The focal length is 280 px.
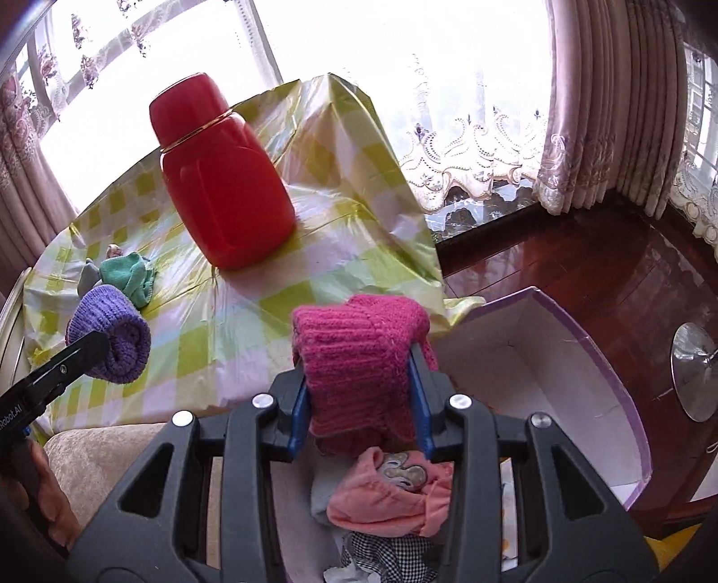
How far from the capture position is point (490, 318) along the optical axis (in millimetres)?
246

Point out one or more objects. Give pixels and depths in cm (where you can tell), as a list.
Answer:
- pink garment (391, 498): 16.7 cm
- magenta knit roll (359, 359): 9.5 cm
- checked cloth (391, 556)

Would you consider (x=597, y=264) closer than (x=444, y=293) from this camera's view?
No

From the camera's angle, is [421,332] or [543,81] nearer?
[421,332]

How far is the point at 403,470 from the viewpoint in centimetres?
19.2

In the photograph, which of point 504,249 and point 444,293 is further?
point 504,249

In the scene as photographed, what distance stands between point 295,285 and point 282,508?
22.3cm

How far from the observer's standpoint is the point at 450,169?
971 millimetres

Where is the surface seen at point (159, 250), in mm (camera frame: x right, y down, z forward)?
(-402, -56, 433)

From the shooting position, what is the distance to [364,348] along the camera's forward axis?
0.097 m

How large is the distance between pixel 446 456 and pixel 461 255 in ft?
3.508

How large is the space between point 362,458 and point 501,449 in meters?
0.179

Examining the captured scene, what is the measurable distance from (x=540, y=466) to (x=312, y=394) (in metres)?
0.075

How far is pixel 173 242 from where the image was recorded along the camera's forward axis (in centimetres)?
43.2

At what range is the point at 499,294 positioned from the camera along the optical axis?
0.897 meters

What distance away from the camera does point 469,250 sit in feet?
3.499

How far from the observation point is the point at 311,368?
89mm

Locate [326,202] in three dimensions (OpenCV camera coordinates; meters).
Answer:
(-0.050, -0.103, 0.360)
